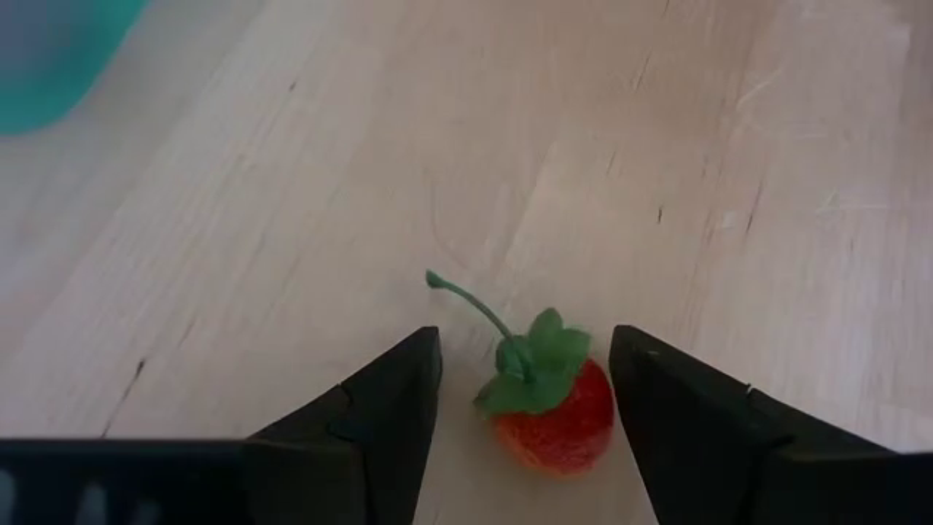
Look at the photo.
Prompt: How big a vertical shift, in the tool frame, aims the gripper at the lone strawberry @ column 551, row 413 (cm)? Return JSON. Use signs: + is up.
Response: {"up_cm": -0.5}

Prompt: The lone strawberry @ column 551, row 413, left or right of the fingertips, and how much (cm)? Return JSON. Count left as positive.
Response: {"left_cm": -0.6}

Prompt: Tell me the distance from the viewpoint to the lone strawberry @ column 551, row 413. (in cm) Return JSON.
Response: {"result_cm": 9.6}

